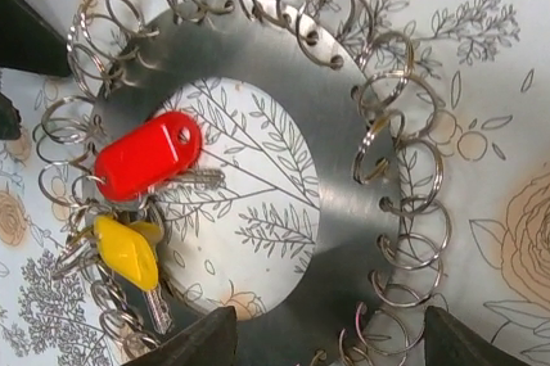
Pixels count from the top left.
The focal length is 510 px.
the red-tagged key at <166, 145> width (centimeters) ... 2
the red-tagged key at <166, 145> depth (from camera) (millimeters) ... 182
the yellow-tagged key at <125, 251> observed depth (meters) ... 0.18
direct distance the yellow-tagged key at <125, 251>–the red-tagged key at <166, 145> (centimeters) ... 4
